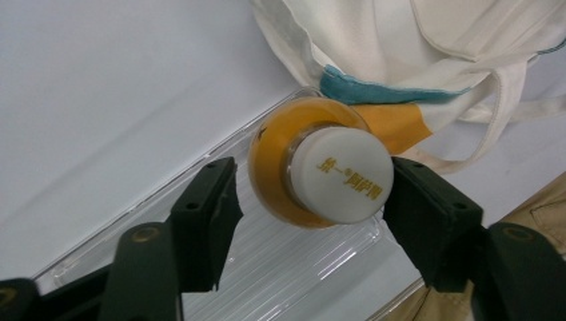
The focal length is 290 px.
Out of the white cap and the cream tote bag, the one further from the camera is the cream tote bag.
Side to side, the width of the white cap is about 2.7 cm.
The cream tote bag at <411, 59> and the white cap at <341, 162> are 23.4 cm apart.
